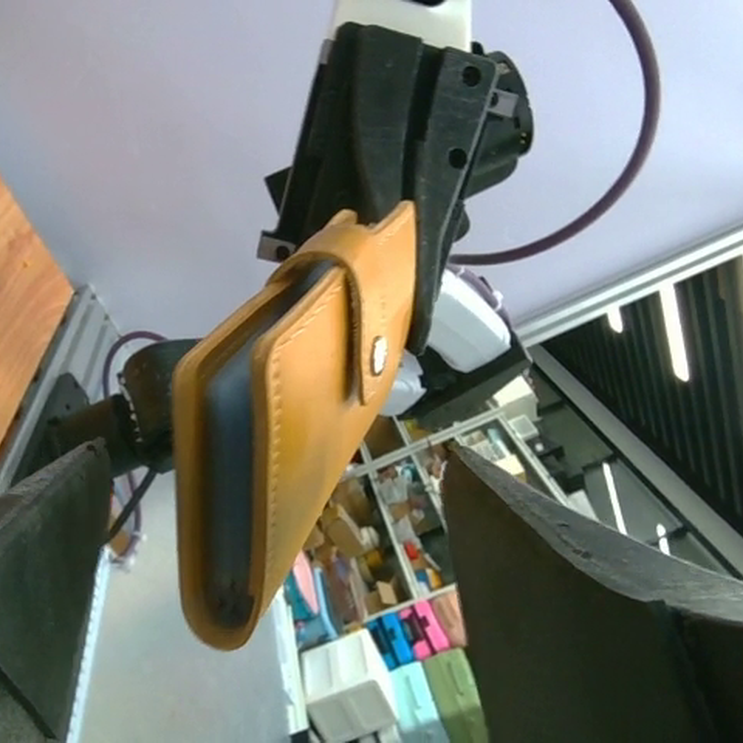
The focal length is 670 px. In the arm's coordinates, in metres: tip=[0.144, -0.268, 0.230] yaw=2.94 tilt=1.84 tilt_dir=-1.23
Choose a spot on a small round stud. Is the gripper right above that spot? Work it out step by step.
Small round stud: pixel (375, 353)
Where the gripper would land: (276, 456)
Error right in the image ~ -0.006 m (as if seen from straight overhead; perspective puts the point's pixel right of the landing spot)
Error up in the image ~ 0.016 m
Image right, in the arm's axes = (cos(yaw), sin(yaw)) = (cos(2.94), sin(2.94)) = (-0.980, 0.200)
Image up, in the arm's axes = (-sin(yaw), cos(yaw)) = (-0.200, -0.980)
Move = error right * image right + error up * image up = -0.006 * (-0.980, 0.200) + 0.016 * (-0.200, -0.980) = (0.003, -0.017) m
Goal = tip + move = (0.144, -0.268) + (0.003, -0.017) = (0.147, -0.285) m
Length of the move = sqrt(0.003**2 + (-0.017)**2) = 0.017 m
Lined up (within 0.02 m)? 0.017 < 0.02, so yes
